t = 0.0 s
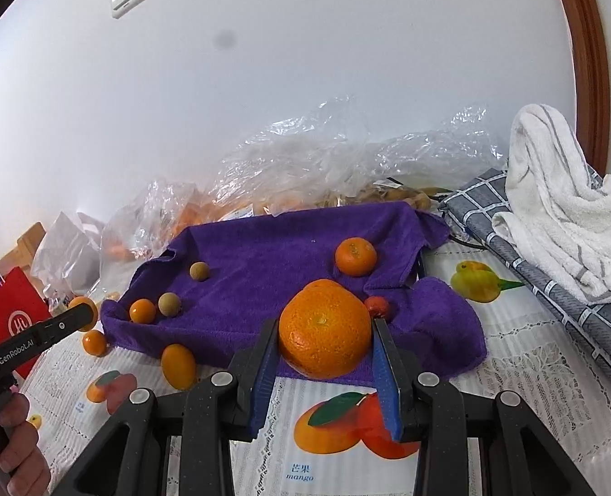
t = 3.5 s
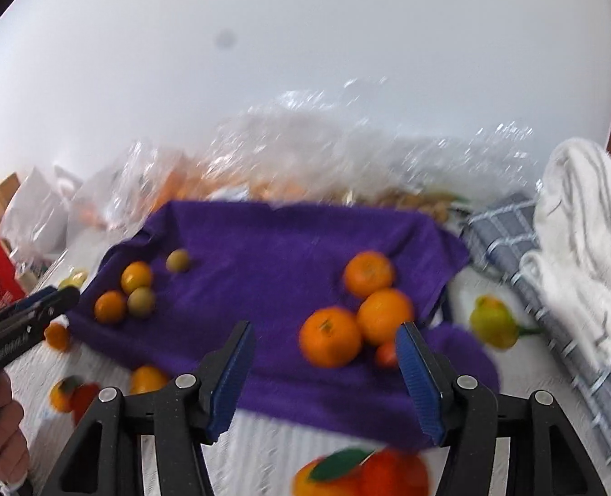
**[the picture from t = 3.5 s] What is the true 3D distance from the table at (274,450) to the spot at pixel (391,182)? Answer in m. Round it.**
Just about 0.28 meters.

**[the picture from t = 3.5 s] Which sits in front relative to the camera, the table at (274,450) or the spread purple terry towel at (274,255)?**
The table, I think.

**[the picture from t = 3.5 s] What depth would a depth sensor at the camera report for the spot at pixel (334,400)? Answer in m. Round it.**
Roughly 0.14 meters.

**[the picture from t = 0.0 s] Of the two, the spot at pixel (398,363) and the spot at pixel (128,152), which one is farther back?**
The spot at pixel (128,152) is further.

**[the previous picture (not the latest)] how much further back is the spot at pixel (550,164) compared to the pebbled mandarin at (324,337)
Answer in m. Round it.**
Around 0.08 meters deeper.

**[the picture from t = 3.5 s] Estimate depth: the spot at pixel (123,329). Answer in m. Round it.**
Roughly 0.22 meters from the viewpoint.

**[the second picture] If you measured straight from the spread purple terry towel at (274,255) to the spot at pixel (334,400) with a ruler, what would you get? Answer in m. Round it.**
It comes to 0.18 meters.

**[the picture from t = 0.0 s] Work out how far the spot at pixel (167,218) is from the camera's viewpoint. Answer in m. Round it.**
Looks like 0.42 meters.

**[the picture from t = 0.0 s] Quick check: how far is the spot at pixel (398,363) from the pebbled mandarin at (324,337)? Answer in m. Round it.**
Looks like 0.03 meters.

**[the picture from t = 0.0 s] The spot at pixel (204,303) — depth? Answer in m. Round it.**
0.29 meters, roughly.

